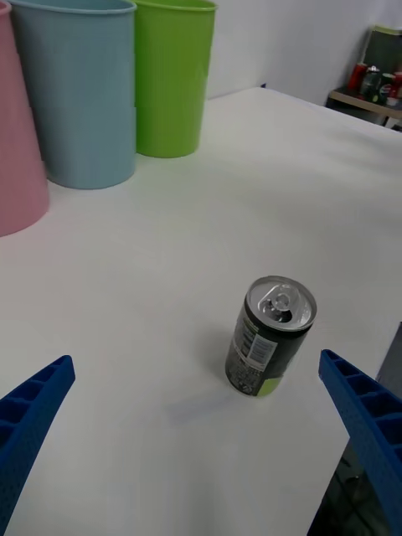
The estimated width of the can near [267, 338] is 0.051 m.
